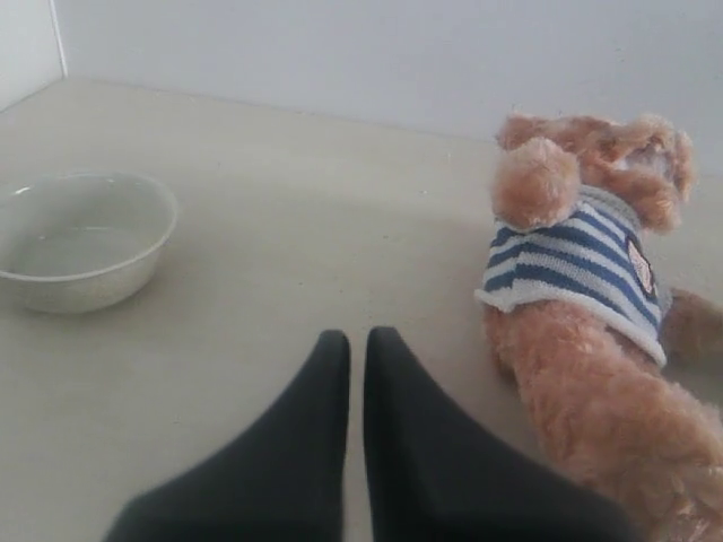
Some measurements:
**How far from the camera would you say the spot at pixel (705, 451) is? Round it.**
It's about 21cm away.

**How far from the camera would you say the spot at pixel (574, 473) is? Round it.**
It's about 25cm away.

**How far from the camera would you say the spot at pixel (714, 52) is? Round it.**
It's about 60cm away.

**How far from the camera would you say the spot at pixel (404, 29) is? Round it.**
It's about 63cm away.

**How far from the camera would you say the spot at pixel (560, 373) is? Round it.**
It's about 27cm away.

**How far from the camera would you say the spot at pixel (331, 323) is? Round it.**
It's about 39cm away.

